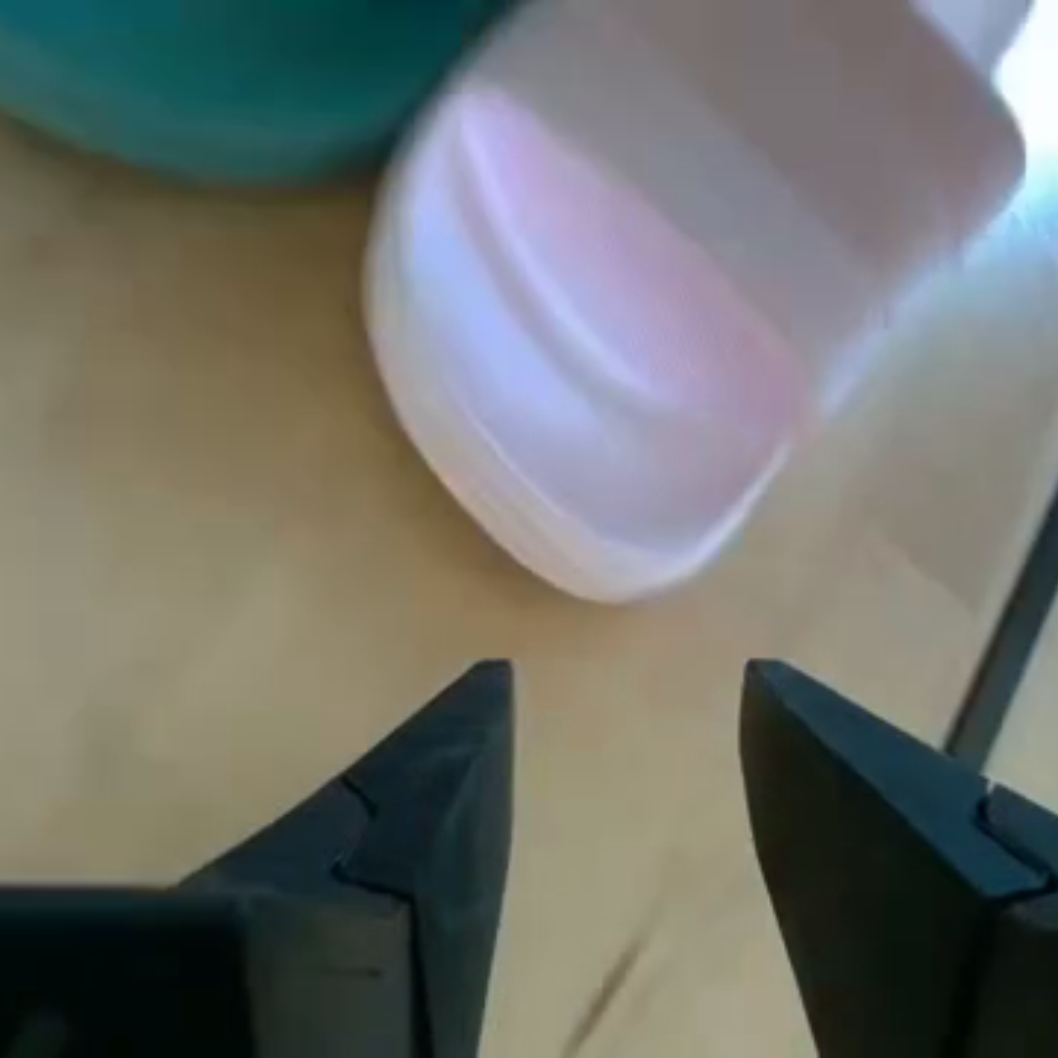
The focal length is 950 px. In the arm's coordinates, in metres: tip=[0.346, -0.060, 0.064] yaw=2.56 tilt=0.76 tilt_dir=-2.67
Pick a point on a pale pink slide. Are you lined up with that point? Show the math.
Pale pink slide: pixel (695, 174)
Where the gripper would land, going straight down: (412, 748)
Error right in the image ≈ 0.039 m
Error up in the image ≈ 0.105 m
Image right, in the arm's axes = (cos(yaw), sin(yaw)) = (cos(2.56), sin(2.56)) = (-0.836, 0.549)
Image up, in the arm's axes = (-sin(yaw), cos(yaw)) = (-0.549, -0.836)
Move = error right * image right + error up * image up = 0.039 * (-0.836, 0.549) + 0.105 * (-0.549, -0.836) = (-0.090, -0.066) m
New position = tip + move = (0.346, -0.060) + (-0.090, -0.066) = (0.256, -0.126) m
Length of the move = sqrt((-0.090)^2 + (-0.066)^2) = 0.112 m
Lined up (within 0.02 m)? 0.112 >= 0.02, so no
